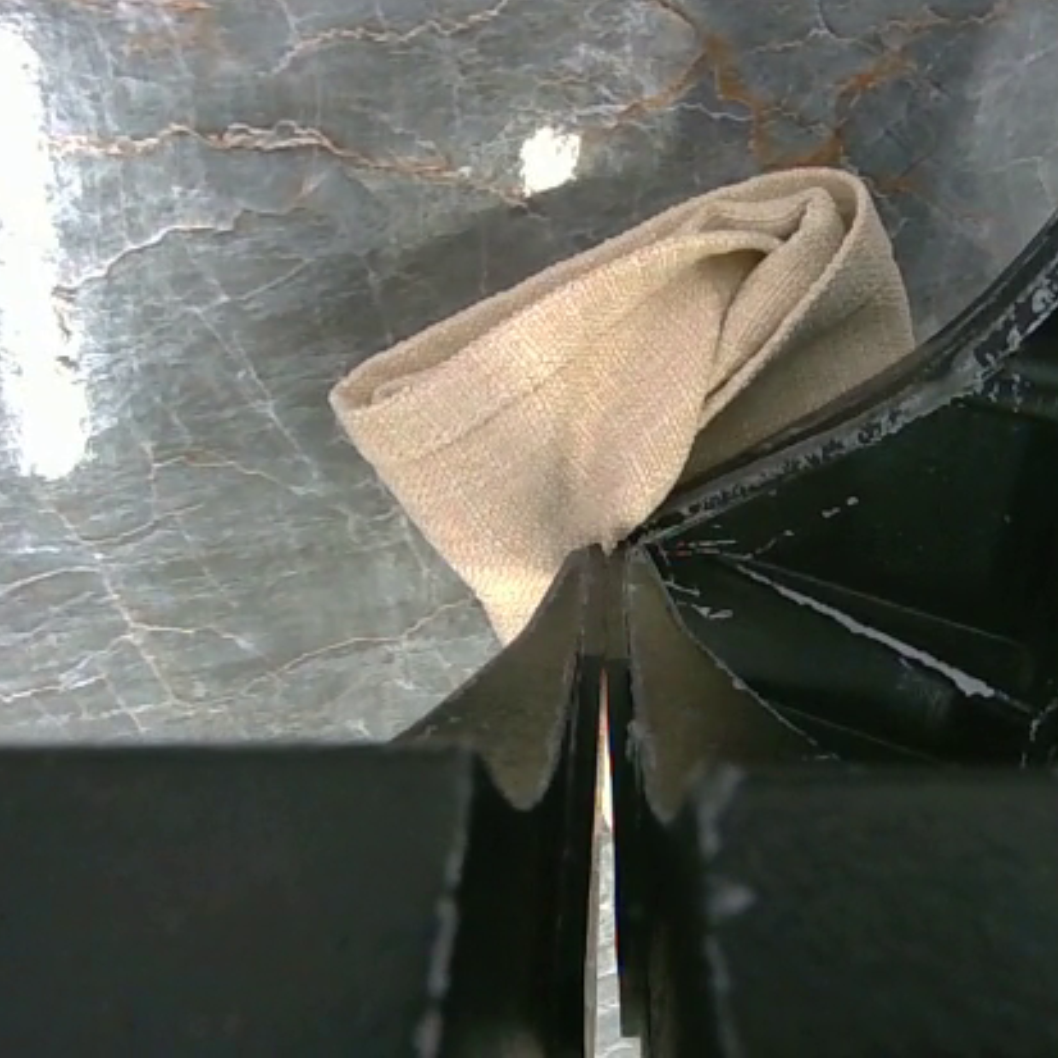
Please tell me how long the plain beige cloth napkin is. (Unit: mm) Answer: 80 mm.
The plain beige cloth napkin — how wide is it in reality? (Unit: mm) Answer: 36 mm.
